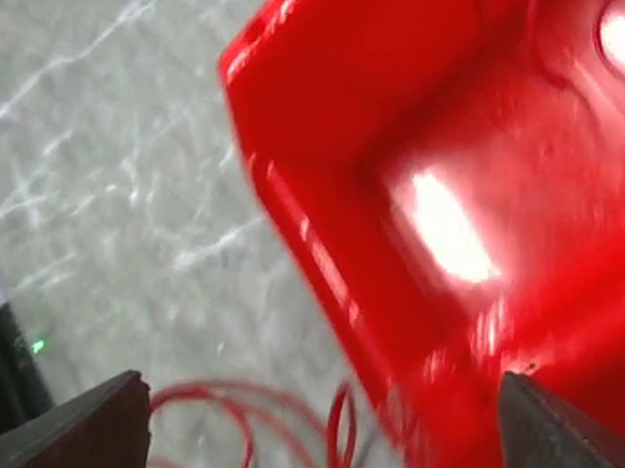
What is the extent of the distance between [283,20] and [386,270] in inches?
3.53

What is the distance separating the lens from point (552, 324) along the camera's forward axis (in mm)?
149

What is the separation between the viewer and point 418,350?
224 millimetres

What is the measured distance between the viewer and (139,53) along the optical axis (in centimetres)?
36.4

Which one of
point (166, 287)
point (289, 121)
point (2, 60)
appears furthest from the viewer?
point (2, 60)

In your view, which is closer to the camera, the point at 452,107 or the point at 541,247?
the point at 541,247

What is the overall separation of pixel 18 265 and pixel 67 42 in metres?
0.127

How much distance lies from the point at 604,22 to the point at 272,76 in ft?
0.349

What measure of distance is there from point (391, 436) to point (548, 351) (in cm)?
6.9

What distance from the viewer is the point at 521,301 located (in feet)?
0.763

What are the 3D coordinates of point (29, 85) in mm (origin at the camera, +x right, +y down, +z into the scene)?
(-161, -84, 420)

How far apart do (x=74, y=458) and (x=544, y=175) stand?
17.8 cm

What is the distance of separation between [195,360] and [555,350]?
20.6cm

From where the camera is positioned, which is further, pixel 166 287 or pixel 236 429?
pixel 166 287

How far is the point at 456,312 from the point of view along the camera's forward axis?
0.246 metres

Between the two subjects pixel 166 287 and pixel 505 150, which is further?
pixel 166 287

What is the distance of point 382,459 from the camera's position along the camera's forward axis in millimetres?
259

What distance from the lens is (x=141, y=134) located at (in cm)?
35.8

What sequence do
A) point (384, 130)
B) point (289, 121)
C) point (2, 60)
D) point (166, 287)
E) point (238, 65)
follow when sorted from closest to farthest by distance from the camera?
point (238, 65) → point (289, 121) → point (384, 130) → point (166, 287) → point (2, 60)

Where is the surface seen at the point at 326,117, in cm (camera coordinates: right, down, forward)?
(0.5, -3.9, 24.8)

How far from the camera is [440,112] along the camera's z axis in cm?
25.8

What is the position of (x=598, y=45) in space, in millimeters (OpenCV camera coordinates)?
(91, -60, 227)

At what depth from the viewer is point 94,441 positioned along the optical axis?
11.5 centimetres
